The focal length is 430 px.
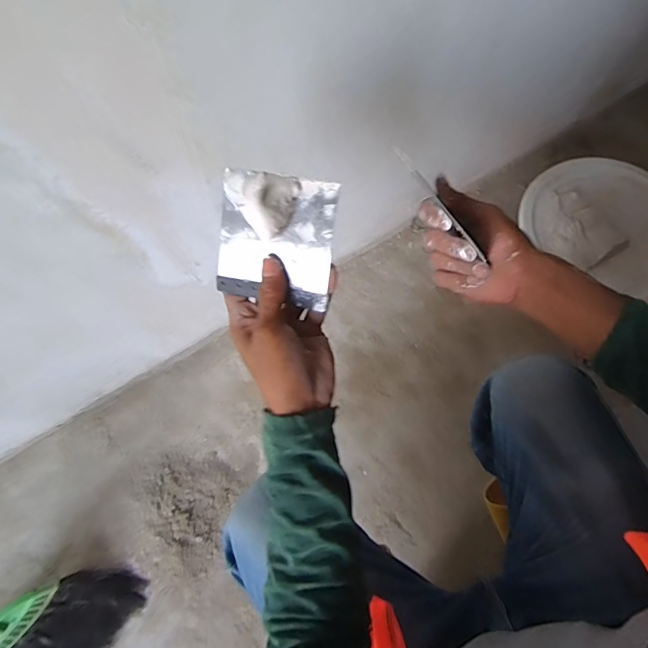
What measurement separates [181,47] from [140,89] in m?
0.05

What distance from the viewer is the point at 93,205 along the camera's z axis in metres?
0.44

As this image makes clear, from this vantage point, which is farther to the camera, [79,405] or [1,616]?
[79,405]

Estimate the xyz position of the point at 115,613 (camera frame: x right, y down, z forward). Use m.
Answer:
(-0.345, 0.478, 0.719)

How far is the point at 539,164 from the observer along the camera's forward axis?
0.99m

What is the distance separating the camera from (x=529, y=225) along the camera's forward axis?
2.468ft

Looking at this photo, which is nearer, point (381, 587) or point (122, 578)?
point (381, 587)

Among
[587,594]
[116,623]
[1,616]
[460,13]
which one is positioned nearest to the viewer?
[587,594]

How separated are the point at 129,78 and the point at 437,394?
715 mm

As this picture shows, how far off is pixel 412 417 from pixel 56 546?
66.5 centimetres

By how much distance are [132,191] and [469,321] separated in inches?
26.41

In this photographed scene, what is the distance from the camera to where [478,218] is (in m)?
0.40

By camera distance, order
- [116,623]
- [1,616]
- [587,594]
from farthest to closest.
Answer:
[116,623] > [1,616] > [587,594]

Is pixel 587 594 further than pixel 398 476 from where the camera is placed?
No

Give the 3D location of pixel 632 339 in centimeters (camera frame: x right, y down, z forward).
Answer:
(28.0, 1.4, 39.4)

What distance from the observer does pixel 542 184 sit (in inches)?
30.75

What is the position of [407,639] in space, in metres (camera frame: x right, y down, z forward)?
(0.087, 0.329, 0.453)

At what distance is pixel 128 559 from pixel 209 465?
197mm

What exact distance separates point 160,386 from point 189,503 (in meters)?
0.23

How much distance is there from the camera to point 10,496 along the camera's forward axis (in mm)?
753

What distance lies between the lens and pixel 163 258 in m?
0.58

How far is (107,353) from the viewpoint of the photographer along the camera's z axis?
0.73 metres

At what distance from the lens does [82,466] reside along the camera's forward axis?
79.2cm
